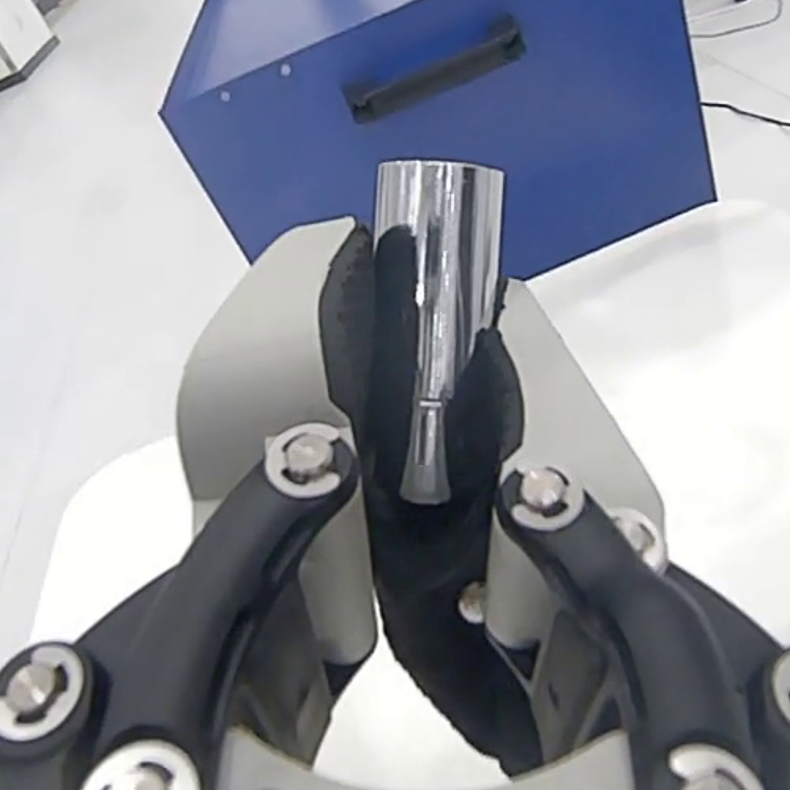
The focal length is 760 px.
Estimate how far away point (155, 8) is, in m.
5.813
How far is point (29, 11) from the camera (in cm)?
595.9
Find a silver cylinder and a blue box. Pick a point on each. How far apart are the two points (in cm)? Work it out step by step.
Silver cylinder: at (448, 204), depth ≈ 11.2 cm
Blue box: at (517, 30), depth ≈ 56.0 cm
Gap across the image ≈ 19.6 cm
Depth gap = 56.0 - 11.2 = 44.8 cm
Distance = √(gap across the image² + depth gap²) = √(19.6² + 44.8²) = 48.9 cm
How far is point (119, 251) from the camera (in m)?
2.604
